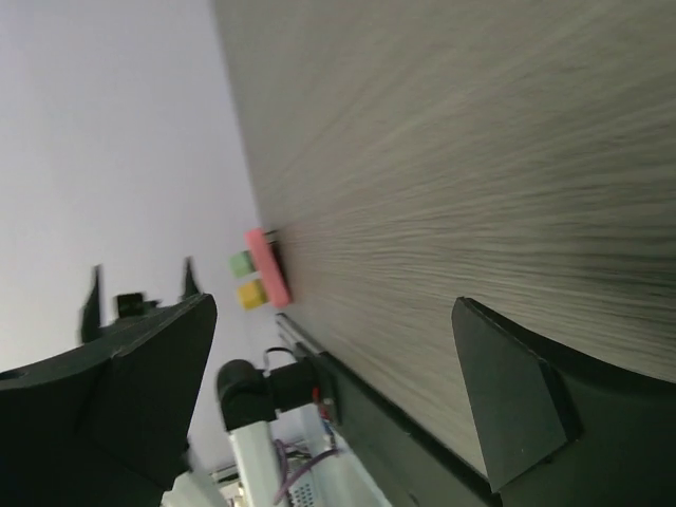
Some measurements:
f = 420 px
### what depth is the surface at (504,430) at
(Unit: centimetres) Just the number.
10.2

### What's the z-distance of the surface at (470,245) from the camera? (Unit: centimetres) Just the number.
20.5

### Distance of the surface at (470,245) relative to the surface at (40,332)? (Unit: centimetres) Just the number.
84.7

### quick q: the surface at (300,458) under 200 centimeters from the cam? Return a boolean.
true

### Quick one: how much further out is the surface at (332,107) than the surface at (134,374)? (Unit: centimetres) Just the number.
26.2

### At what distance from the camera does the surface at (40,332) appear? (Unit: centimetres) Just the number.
76.1

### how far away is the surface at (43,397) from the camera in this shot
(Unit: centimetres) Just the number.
6.3

